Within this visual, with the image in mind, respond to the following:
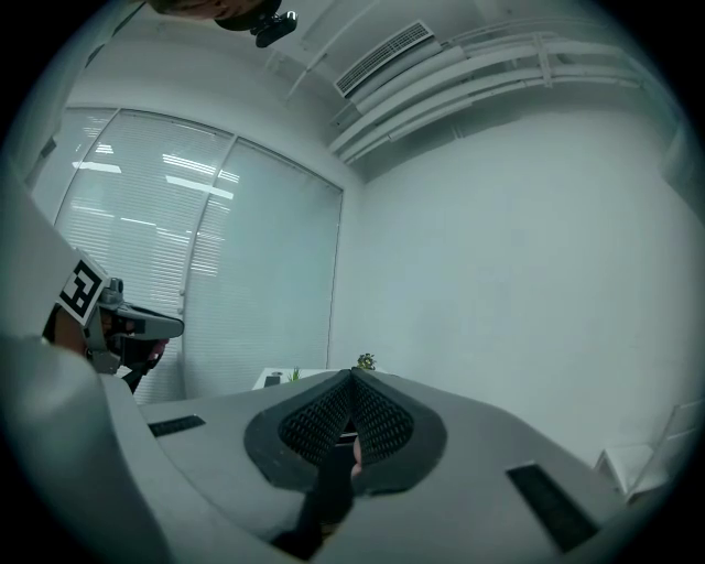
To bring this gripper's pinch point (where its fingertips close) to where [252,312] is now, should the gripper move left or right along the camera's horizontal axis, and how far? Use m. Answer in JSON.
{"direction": "left", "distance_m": 0.674}

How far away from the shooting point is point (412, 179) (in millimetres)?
1333

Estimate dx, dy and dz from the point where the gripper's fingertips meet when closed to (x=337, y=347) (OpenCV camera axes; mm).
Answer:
(-130, 484, 1356)

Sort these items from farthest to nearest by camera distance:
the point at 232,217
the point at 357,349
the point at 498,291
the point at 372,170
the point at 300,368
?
1. the point at 372,170
2. the point at 357,349
3. the point at 300,368
4. the point at 232,217
5. the point at 498,291

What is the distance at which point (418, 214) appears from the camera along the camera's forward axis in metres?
1.267

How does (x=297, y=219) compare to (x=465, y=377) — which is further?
(x=297, y=219)

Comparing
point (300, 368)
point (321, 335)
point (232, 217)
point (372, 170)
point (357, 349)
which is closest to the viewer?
point (232, 217)

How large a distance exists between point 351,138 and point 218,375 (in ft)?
7.669

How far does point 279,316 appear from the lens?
3.788 ft

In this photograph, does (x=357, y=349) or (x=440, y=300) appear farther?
(x=357, y=349)

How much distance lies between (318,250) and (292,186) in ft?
1.976

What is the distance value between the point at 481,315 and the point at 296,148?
2.007 metres

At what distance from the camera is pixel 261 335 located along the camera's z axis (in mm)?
1060

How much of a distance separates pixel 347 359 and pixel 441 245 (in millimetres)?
1286

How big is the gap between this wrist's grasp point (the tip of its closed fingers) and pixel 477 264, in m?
1.155

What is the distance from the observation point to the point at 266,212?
3.604ft

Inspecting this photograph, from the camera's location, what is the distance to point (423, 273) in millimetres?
1182

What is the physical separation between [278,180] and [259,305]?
3.311 feet

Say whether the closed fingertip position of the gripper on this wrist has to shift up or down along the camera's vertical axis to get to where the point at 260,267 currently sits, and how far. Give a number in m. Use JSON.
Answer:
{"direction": "up", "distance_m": 0.205}

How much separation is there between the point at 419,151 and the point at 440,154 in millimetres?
257

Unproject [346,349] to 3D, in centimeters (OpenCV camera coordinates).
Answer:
(-5.9, 57.9, 152.0)

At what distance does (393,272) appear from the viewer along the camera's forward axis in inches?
54.24

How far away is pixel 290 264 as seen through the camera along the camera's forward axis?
1.228m

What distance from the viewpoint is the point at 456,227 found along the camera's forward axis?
1029 millimetres

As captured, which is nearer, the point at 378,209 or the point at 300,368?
the point at 300,368

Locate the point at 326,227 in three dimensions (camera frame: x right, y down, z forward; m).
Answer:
(-0.238, -0.560, 1.457)

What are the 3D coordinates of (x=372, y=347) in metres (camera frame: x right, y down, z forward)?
(0.180, 0.523, 1.424)
